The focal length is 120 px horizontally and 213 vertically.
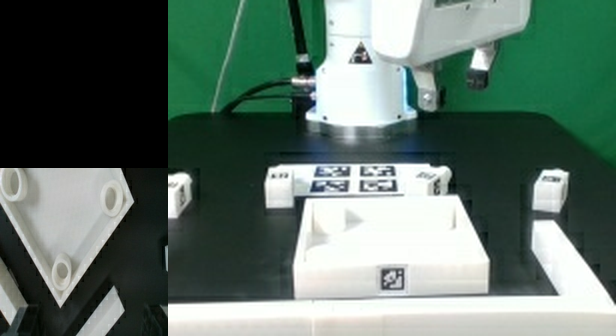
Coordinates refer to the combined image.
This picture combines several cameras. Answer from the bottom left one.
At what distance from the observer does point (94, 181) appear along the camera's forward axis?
21.5cm

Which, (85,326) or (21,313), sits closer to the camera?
(21,313)

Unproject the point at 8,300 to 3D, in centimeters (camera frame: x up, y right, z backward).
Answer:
(-5.0, -13.6, -21.2)

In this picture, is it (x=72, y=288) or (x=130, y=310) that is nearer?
(x=72, y=288)

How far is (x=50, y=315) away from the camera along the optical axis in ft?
0.81

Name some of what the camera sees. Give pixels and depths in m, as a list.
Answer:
- panel (71, 220): 0.222 m

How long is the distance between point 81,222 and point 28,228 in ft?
0.32

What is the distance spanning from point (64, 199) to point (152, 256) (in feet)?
0.62

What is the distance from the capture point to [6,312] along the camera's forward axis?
216 millimetres

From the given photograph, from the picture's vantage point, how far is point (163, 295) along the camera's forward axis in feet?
0.85

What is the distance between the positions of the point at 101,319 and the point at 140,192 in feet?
0.50

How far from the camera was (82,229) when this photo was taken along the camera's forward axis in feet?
0.74

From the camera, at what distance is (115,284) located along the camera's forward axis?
0.809ft

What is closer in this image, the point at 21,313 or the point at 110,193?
the point at 21,313

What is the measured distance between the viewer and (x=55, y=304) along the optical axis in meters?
0.24

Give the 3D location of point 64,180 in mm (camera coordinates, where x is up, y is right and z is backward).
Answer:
(70, -36, -211)

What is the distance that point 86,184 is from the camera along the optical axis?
0.21m

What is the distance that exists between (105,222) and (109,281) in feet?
0.23
